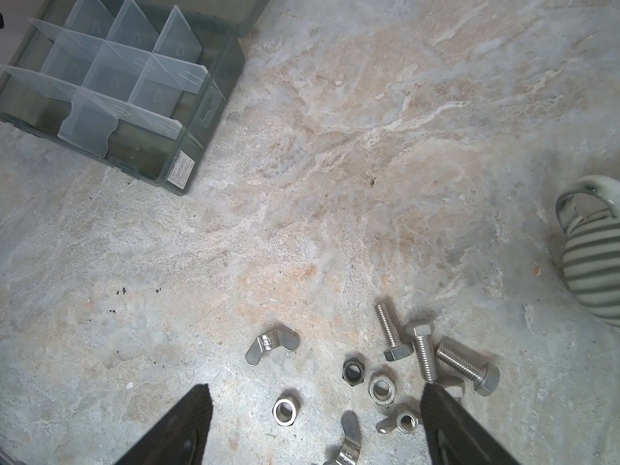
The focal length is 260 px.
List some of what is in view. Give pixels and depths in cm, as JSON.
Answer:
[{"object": "nuts", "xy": [381, 389], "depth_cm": 24.3}, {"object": "table", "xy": [318, 181], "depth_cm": 30.6}, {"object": "striped mug", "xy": [616, 273], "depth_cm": 17.8}, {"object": "screws", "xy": [422, 349], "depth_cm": 23.2}]

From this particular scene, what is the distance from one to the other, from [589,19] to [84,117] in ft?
1.932

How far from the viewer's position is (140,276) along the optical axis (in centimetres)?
32.3

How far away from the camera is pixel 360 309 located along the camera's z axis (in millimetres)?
265

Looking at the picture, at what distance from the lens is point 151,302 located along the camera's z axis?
0.312m

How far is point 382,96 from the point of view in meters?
0.316

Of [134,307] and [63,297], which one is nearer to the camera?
[134,307]

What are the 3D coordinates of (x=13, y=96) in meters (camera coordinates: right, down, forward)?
(-0.432, -0.186, 0.405)

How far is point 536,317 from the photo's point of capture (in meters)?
0.234

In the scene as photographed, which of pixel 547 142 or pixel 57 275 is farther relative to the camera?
pixel 57 275

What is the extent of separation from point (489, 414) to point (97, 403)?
417 mm

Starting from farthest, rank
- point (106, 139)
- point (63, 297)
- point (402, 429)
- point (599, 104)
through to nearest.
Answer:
point (106, 139) → point (63, 297) → point (599, 104) → point (402, 429)

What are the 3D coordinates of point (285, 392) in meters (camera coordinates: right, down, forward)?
(-0.025, 0.155, 0.260)

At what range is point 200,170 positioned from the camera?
34.2 cm

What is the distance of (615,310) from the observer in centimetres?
18.5

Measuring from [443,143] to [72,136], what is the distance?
17.41 inches

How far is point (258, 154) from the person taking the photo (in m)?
0.330
